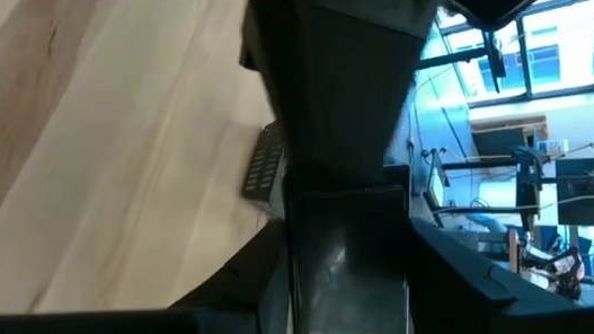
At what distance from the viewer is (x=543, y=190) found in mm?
2720

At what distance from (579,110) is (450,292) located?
503.1 cm

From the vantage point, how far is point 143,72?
296mm

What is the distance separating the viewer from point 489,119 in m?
4.43

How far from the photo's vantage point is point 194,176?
1.081 ft

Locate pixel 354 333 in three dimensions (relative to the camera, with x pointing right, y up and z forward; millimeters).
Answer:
(16, -46, 99)

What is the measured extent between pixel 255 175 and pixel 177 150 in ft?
0.27

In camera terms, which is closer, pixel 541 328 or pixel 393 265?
pixel 541 328

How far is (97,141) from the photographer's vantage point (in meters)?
0.27

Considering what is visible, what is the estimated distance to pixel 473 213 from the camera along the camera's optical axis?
313.7 cm

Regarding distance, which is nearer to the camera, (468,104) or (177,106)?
(177,106)

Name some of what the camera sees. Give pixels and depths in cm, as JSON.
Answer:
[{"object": "black block", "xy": [347, 306], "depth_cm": 9.7}]

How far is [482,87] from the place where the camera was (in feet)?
14.12

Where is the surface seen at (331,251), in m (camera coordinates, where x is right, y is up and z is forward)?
(0.009, -0.022, 0.094)

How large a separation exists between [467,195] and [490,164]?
0.39 meters

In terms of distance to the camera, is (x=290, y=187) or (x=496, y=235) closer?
(x=290, y=187)

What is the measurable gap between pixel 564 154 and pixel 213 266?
341.2 cm

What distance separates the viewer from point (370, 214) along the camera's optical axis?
9.3 cm
